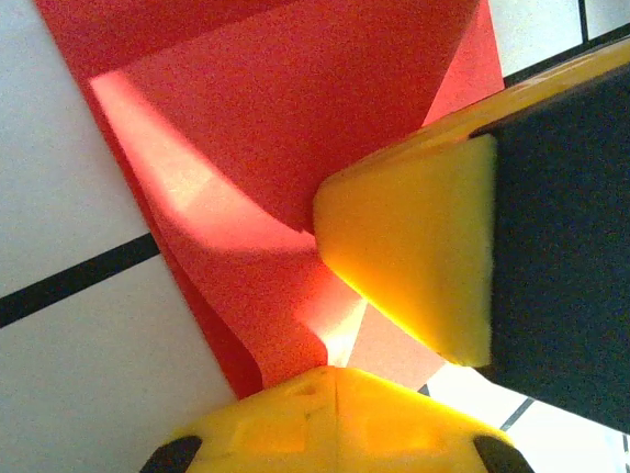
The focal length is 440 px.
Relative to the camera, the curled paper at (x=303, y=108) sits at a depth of 0.083 m.
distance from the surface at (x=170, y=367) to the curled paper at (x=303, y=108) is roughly 0.053 m
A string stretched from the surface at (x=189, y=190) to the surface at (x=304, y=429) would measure 0.043 m.
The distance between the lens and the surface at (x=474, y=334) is 0.060 m.
